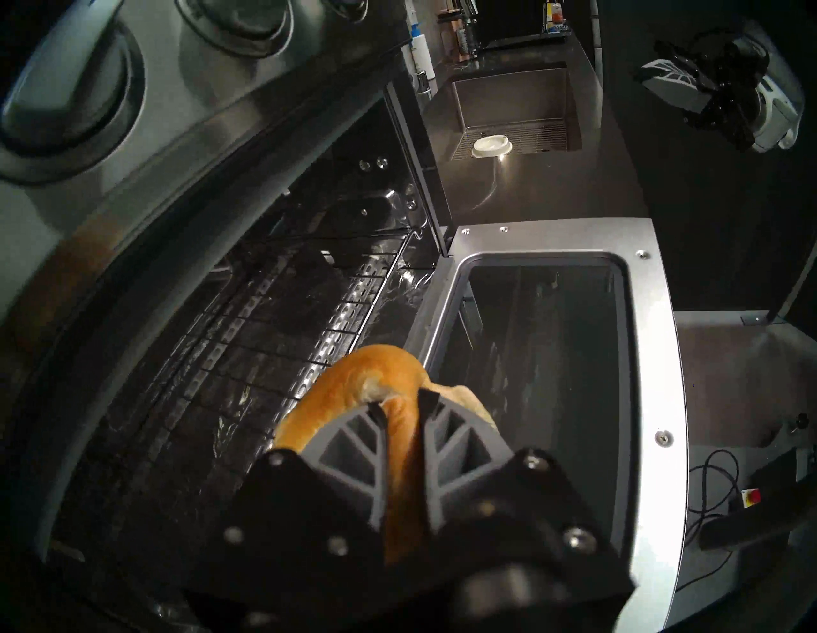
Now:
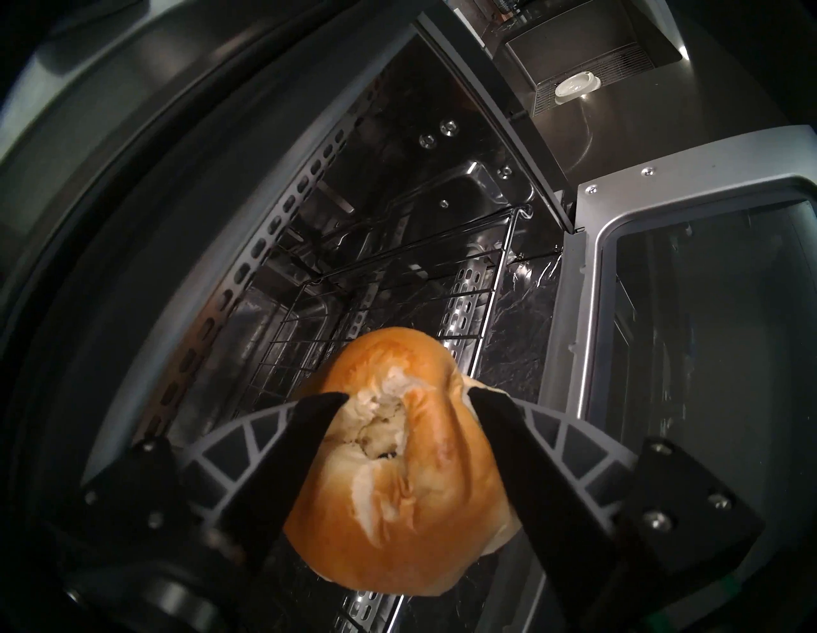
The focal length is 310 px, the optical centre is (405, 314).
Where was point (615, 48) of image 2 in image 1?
[542, 118]
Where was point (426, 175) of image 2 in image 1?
[357, 186]
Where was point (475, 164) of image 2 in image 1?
[393, 192]
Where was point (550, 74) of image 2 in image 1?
[480, 123]
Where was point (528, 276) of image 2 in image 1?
[410, 280]
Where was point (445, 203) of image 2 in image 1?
[364, 212]
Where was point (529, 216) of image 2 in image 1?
[419, 238]
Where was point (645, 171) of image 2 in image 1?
[502, 229]
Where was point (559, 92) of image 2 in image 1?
[478, 146]
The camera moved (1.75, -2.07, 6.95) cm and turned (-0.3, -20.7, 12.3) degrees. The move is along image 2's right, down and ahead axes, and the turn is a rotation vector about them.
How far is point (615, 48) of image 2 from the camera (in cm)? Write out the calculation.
Match in image 1: (542, 118)
Lens distortion: too large to triangulate
Estimated depth: about 73.1 cm
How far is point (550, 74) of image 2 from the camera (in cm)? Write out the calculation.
Match in image 1: (480, 123)
Lens distortion: too large to triangulate
Estimated depth: about 88.7 cm
